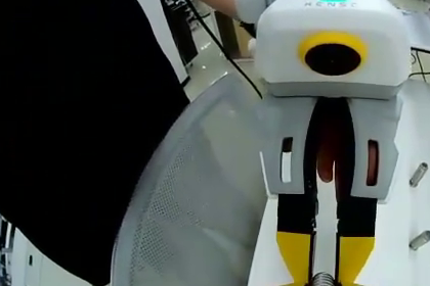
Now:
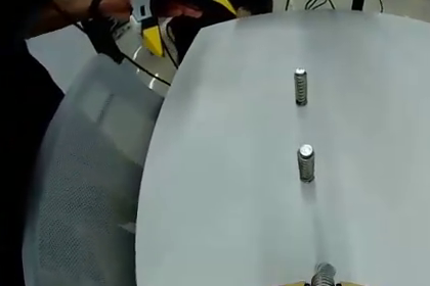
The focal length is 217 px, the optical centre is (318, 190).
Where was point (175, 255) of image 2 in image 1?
hidden
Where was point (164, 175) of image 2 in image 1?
hidden
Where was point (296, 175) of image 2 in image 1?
[403, 242]
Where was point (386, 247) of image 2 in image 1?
out of view
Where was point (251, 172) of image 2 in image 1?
hidden
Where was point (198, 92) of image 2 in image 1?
hidden
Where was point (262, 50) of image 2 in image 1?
hidden
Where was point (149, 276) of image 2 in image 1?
out of view
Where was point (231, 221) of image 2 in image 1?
hidden
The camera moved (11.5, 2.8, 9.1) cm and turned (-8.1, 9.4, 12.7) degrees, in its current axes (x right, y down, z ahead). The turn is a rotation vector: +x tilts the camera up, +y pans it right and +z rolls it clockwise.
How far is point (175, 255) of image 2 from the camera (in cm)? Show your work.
Match in image 1: hidden, so can't triangulate
Estimated depth ≈ 20.6 cm
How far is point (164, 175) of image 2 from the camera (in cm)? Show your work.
Match in image 1: hidden, so can't triangulate
Estimated depth ≈ 24.1 cm
